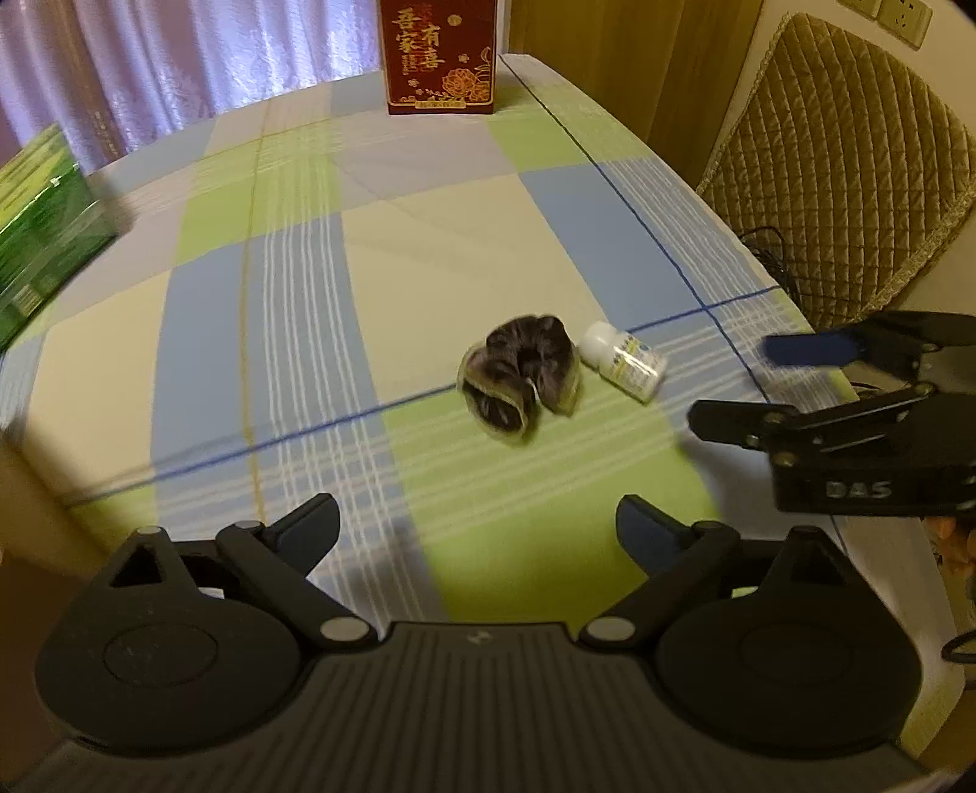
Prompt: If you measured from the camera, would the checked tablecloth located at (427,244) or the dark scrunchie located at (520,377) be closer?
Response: The dark scrunchie

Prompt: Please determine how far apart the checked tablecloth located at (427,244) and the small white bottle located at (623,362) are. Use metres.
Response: 0.156 metres

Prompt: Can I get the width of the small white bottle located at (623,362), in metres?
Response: 0.029 metres

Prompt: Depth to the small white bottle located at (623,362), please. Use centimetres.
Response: 23.1 centimetres

